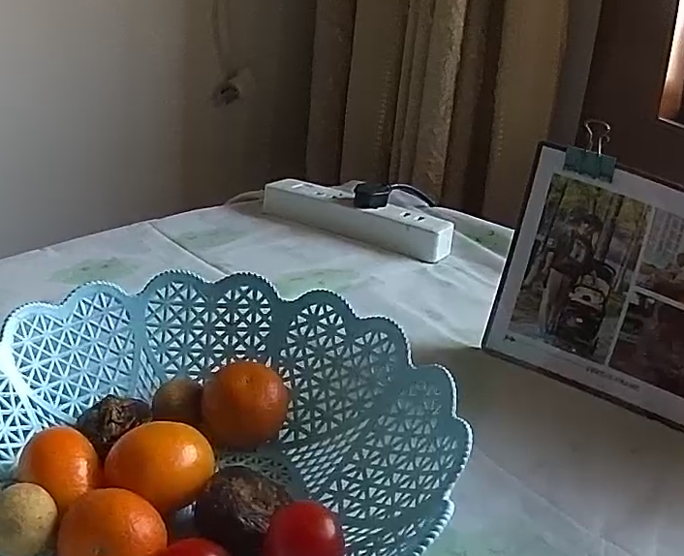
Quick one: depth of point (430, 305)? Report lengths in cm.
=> ~43.2 cm.
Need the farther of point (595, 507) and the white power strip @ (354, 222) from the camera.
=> The white power strip @ (354, 222).
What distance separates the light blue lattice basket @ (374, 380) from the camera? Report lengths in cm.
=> ~26.7 cm.
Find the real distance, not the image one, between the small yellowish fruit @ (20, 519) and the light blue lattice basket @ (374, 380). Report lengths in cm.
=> ~16.2 cm.
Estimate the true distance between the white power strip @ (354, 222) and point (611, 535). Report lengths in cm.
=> ~36.4 cm.
